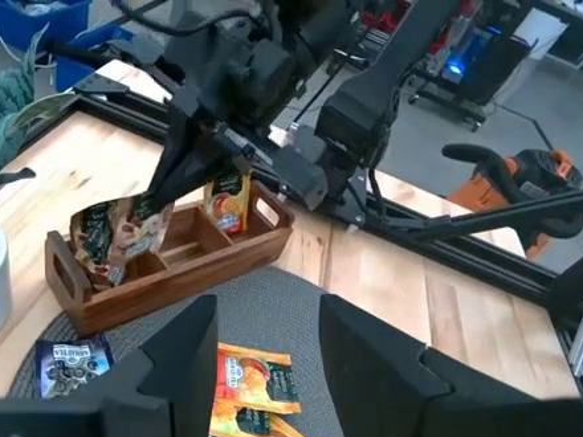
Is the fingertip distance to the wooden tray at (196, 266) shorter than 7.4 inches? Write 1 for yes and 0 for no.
0
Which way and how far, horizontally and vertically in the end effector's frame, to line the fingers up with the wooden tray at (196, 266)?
1.7 inches left, 4.0 inches down
